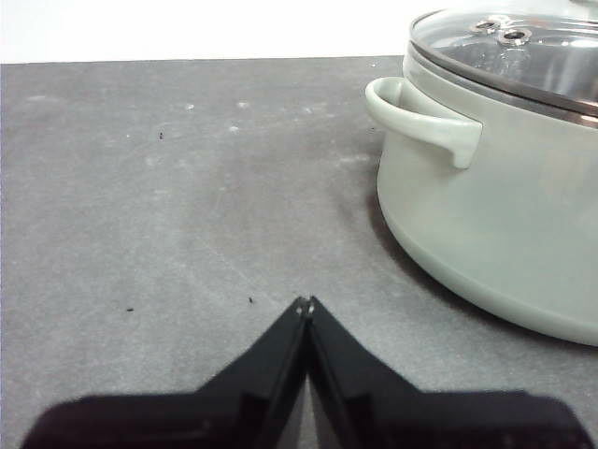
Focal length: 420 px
finger-to-pot @ (495, 207) gap (inches): 5.1
